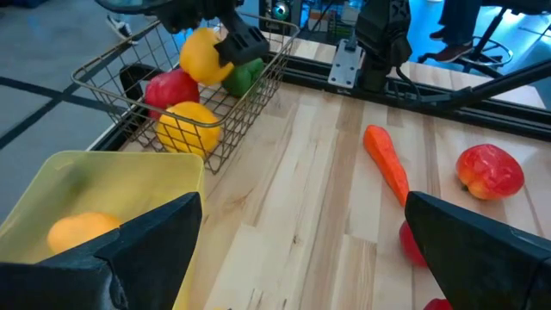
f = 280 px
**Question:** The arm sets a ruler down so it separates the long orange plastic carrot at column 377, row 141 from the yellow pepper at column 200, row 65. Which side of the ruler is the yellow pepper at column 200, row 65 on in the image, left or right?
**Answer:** Left.

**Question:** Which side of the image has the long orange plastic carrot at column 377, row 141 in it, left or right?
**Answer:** Right.

